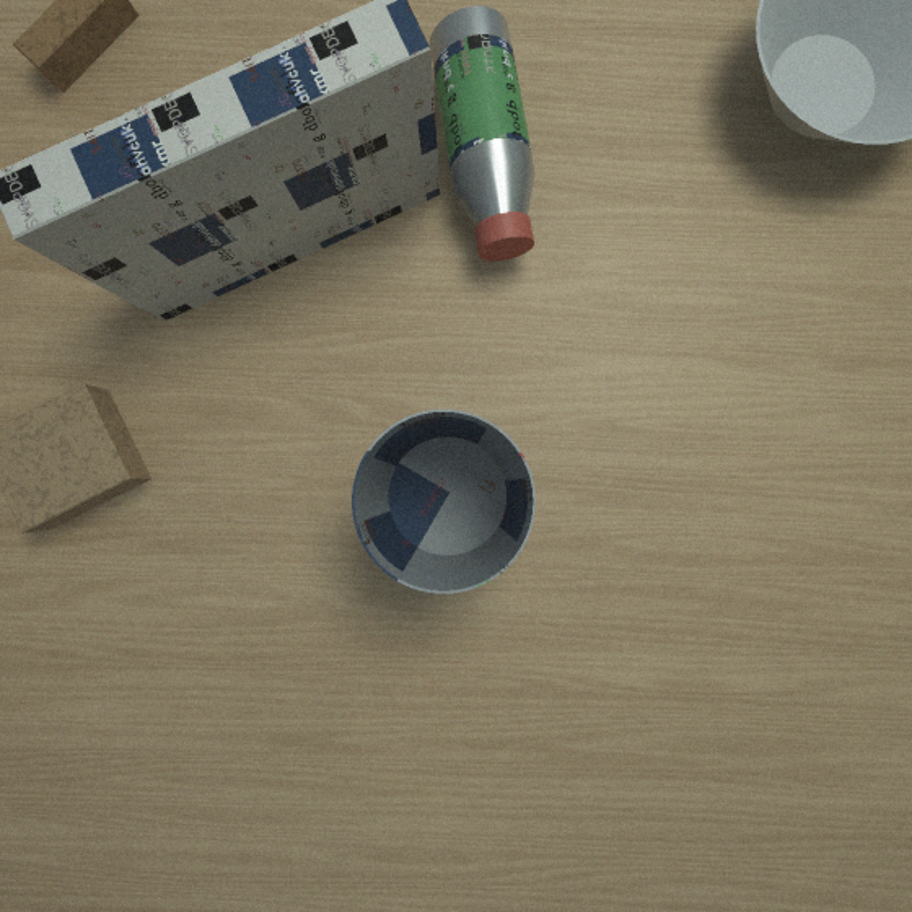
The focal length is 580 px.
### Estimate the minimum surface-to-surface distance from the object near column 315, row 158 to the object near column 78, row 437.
1.9 in

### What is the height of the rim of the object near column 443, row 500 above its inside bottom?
3.2 in

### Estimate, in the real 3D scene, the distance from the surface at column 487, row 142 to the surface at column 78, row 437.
10.2 in

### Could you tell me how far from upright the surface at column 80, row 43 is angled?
0°

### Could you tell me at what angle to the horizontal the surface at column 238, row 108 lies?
0°

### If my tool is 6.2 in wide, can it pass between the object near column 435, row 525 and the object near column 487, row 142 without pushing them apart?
No

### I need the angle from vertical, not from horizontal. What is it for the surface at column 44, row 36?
90°

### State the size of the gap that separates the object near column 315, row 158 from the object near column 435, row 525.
4.7 in

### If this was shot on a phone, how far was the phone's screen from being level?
3°

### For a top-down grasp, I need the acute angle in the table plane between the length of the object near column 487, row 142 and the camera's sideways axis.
80°

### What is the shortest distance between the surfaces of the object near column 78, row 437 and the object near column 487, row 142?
8.5 in

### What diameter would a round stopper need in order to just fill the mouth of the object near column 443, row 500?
2.9 in

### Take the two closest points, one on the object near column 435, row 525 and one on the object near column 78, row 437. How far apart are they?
5.1 in

